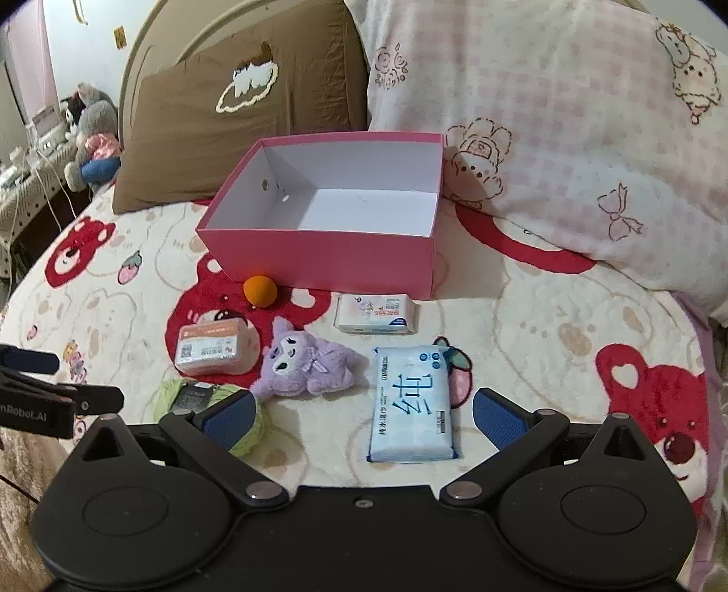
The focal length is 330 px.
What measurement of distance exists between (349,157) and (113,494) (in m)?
0.48

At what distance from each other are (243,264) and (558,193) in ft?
1.32

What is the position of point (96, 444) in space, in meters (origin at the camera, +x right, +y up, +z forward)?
(-0.068, -0.033, 0.062)

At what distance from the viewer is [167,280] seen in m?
0.47

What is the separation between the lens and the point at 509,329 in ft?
1.11

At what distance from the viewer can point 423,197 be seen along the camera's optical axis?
467mm

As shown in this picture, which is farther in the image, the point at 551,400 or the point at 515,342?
the point at 515,342

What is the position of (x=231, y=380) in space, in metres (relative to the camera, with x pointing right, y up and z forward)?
(-0.147, -0.072, 0.357)

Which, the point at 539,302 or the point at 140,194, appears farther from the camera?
the point at 140,194

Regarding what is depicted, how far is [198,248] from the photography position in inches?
19.66

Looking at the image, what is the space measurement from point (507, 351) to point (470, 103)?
1.012 feet

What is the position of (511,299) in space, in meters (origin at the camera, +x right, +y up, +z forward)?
(0.168, 0.018, 0.358)

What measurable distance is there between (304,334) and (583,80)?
0.44 m

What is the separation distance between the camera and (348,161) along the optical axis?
456mm

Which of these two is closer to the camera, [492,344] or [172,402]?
[172,402]

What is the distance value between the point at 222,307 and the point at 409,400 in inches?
10.52

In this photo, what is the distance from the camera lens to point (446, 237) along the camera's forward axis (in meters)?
0.42

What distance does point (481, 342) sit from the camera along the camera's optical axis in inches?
13.26

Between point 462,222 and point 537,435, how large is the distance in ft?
1.33

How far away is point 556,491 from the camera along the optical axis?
2.03 inches

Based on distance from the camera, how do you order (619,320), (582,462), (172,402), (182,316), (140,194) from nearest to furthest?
(582,462)
(172,402)
(619,320)
(182,316)
(140,194)

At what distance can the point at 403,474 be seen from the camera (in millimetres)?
274

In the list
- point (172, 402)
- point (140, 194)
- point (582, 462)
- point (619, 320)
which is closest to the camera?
point (582, 462)
